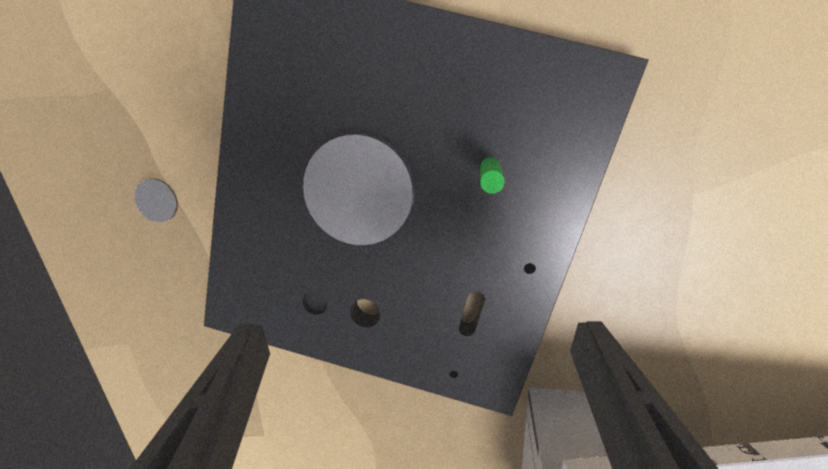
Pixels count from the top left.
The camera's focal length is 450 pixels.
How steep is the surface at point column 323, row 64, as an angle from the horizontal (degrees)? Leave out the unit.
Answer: 0
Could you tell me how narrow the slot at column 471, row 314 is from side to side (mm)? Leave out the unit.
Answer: 7
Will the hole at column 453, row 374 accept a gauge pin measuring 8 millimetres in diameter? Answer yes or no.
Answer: No
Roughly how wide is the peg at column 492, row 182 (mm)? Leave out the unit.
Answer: 7
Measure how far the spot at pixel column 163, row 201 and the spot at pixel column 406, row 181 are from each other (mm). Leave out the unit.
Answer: 120
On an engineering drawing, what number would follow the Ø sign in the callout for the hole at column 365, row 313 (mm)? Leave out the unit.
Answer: 14
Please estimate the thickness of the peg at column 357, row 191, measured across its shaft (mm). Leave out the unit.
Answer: 44
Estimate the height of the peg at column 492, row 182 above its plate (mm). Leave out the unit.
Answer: 31
